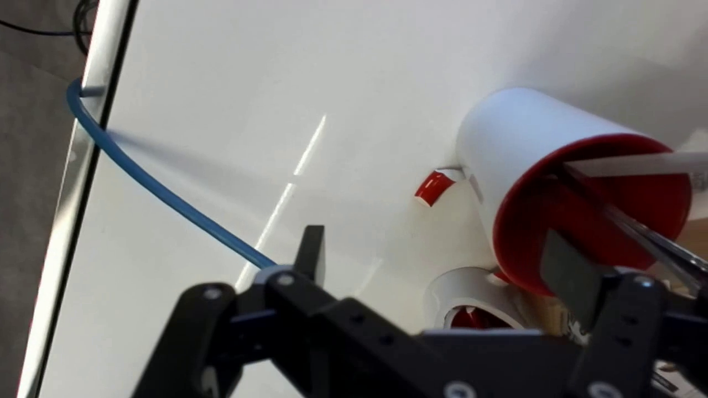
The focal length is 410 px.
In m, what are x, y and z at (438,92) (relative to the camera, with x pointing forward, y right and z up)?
(0.269, 0.054, 0.072)

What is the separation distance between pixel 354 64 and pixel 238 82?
76 millimetres

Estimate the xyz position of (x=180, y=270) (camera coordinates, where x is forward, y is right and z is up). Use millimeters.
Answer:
(337, -146, -58)

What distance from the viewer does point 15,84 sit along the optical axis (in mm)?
1047

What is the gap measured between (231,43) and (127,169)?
107 millimetres

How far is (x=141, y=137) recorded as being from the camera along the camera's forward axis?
0.279 meters

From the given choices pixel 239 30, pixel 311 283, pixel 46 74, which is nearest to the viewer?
pixel 311 283

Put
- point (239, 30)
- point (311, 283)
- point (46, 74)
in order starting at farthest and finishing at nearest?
point (46, 74) > point (239, 30) > point (311, 283)

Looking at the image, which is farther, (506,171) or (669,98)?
(669,98)

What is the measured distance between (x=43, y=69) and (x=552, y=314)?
126.0 cm

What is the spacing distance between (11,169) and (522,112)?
56.10 inches

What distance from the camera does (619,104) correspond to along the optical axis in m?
0.277

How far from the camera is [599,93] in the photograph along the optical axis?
0.894 ft

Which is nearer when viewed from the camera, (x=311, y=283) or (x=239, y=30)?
(x=311, y=283)

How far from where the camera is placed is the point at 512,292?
0.333 meters

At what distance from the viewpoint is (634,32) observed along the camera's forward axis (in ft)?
0.832

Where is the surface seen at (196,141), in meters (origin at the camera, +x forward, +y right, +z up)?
(0.281, -0.111, 0.041)

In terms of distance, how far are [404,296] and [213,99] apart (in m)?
0.223

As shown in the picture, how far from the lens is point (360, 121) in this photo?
0.277 meters

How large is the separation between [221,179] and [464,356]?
0.809 ft

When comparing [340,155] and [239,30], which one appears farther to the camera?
[340,155]

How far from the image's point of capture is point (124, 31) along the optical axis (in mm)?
247

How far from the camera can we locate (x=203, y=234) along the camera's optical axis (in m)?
0.320
